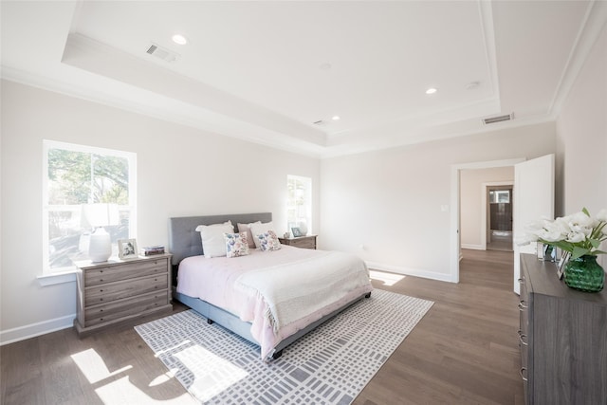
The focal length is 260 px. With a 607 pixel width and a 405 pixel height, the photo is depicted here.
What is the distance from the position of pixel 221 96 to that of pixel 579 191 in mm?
4094

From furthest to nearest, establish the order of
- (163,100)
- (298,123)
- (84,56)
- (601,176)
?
(298,123) → (163,100) → (84,56) → (601,176)

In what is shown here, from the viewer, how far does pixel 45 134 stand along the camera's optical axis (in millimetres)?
2723

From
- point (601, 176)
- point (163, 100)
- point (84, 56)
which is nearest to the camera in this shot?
point (601, 176)

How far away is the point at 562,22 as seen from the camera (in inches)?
72.0

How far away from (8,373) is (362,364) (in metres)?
2.94

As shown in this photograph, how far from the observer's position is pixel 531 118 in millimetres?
3830

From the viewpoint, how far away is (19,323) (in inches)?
102

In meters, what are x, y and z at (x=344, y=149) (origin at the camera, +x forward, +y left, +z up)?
(5.73, -0.92, 1.19)

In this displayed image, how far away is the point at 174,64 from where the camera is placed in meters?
2.78

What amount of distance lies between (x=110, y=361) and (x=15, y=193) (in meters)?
1.93

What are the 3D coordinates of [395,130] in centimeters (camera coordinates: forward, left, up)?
(467, -167, 132)

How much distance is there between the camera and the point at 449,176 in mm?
4602

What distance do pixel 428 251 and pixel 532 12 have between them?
12.7ft

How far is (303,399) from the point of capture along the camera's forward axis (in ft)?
6.02

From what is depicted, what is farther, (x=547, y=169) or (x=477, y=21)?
(x=547, y=169)

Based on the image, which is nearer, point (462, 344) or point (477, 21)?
point (477, 21)

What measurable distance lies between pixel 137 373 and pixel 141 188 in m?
2.21

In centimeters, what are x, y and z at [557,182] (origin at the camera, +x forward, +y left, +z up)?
(356, -353, 28)

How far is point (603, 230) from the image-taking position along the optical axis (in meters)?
1.68

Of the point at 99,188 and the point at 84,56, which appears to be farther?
the point at 99,188

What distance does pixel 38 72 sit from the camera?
254 centimetres

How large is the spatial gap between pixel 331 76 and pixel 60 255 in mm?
3728
